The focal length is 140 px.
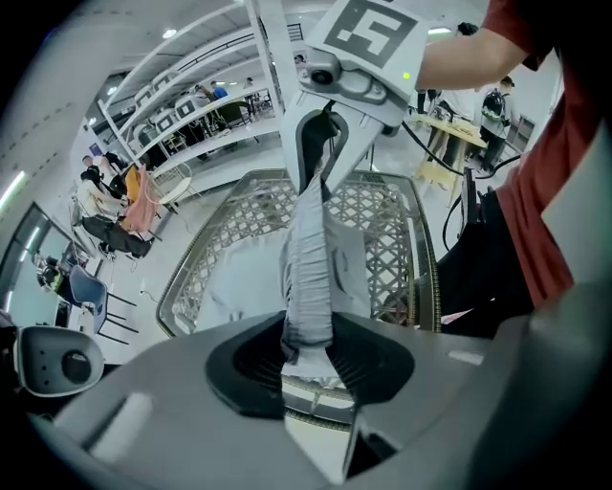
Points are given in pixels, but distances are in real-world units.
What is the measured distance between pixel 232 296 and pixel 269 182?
0.395 meters

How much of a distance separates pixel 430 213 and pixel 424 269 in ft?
3.914

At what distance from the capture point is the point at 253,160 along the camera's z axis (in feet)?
5.688

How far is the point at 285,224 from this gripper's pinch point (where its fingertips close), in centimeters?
28.7

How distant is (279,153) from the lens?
1719mm

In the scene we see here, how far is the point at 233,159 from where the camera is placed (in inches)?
73.68

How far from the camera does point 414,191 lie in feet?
1.151

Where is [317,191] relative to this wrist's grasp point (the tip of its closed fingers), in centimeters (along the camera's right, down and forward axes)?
(0.4, -10.1, 2.3)

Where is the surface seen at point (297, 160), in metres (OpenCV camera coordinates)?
(-0.007, -0.084, 0.135)

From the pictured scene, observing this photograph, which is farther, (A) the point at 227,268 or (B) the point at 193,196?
(B) the point at 193,196

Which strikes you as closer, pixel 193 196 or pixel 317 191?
pixel 317 191

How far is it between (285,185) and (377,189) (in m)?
0.292

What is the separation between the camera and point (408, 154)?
161.8 cm

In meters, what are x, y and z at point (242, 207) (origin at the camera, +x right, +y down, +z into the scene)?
(-0.202, -0.112, 0.436)

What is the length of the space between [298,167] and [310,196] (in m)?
0.035

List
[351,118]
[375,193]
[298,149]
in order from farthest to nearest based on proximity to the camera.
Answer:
[375,193] → [298,149] → [351,118]

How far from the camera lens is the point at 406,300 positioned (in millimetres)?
221

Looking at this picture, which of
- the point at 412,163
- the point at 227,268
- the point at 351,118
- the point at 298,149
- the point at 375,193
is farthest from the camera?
the point at 412,163

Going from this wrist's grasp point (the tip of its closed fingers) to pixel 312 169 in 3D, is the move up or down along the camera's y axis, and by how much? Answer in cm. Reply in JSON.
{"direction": "up", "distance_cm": 13.4}

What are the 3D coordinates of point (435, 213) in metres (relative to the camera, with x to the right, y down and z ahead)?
(1.165, -0.250, 1.009)

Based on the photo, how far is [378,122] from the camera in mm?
99

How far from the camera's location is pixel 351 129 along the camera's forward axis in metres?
0.109

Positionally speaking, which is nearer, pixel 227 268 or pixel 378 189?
pixel 227 268

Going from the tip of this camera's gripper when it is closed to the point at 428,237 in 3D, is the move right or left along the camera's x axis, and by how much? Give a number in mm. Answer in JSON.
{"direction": "right", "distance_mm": 274}

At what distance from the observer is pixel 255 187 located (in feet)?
1.588

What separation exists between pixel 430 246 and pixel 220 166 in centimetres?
251.7

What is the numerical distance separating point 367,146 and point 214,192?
2.314 meters
